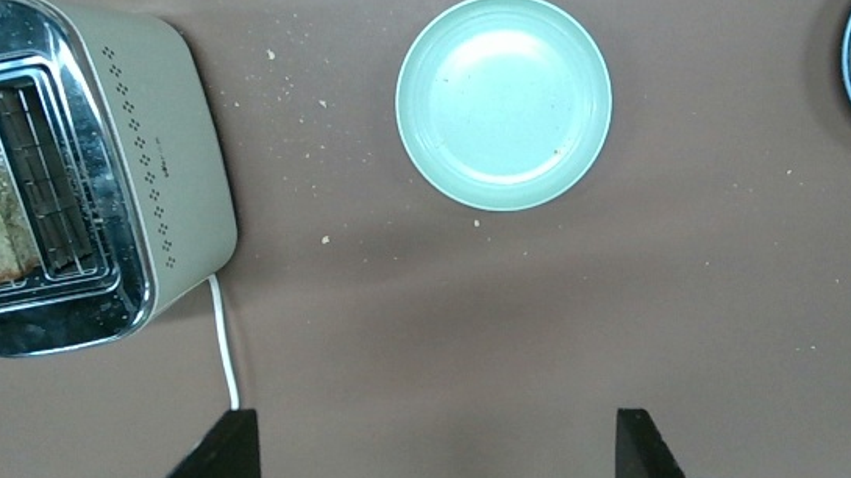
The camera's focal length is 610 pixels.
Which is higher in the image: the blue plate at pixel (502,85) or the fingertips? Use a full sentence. The blue plate at pixel (502,85) is higher in the image.
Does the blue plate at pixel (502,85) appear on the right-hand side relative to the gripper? yep
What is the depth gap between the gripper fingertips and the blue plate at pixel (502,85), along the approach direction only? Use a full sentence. The blue plate at pixel (502,85) lies ahead of the gripper tips, along the gripper axis, by 41.9 cm.
